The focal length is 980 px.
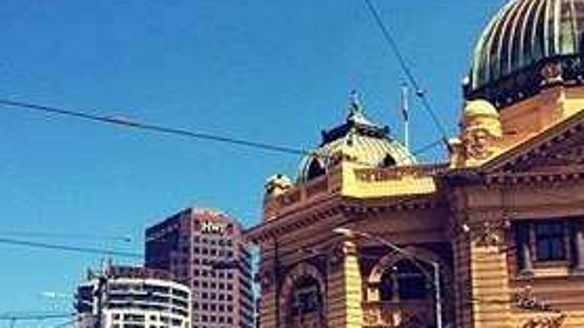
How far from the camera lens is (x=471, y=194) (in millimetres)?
43151

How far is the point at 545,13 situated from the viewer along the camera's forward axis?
4981cm

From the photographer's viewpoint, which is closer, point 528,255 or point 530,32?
point 528,255

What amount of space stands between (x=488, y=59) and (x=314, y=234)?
43.5ft

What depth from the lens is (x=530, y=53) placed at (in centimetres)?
4929

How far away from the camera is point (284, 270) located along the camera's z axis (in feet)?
168

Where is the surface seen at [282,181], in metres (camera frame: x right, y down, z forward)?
(-0.49, 0.99, 54.14)

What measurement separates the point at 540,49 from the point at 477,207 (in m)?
10.5

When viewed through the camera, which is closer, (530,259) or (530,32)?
(530,259)

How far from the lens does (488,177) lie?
140ft

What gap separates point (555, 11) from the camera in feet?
162

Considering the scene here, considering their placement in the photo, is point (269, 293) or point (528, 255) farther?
point (269, 293)

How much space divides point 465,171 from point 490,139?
2.62m

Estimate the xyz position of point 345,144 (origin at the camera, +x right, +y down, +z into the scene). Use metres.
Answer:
(2.82, -1.04, 51.63)

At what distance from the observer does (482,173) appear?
42.4 m

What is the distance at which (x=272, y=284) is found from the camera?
51605mm

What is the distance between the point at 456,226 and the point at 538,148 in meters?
5.02

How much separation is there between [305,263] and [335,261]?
2930 mm

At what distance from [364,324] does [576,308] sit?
1025 cm

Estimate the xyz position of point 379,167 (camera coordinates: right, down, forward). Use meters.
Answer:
(4.36, 0.16, 48.98)

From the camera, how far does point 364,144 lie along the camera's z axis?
55748 millimetres
